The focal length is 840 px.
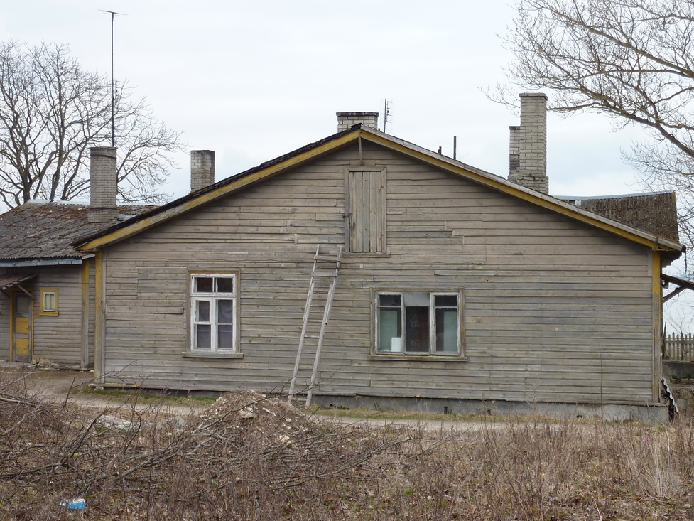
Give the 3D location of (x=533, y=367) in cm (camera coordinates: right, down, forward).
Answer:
(343, 197, 1561)

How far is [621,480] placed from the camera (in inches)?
371

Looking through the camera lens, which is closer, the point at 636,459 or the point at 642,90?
the point at 636,459

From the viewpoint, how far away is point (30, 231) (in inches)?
960

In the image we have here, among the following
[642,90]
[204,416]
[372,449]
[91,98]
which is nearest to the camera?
[372,449]

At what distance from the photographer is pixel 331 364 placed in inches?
639

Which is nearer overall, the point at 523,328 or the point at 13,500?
the point at 13,500

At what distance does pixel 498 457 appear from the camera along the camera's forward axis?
946cm

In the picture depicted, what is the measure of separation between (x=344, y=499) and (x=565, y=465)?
2661mm

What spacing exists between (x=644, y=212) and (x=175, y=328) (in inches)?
525

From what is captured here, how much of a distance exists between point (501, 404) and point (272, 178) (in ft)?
20.2

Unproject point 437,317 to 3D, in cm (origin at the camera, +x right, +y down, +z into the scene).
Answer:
(172, 108, 1609)

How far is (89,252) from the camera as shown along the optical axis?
1873 cm

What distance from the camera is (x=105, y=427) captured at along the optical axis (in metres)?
9.99

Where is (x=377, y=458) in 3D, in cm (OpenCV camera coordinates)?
(34, 224, 952)

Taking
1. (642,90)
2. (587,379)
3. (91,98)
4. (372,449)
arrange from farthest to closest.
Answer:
(91,98) > (642,90) > (587,379) > (372,449)

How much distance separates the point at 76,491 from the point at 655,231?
1772 centimetres

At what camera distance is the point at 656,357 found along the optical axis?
50.1ft

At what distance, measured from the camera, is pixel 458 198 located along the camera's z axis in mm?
16051

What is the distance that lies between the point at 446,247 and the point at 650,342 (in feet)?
13.2

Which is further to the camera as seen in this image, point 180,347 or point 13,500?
point 180,347

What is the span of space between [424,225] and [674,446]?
696cm

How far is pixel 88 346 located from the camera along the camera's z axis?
21588 millimetres
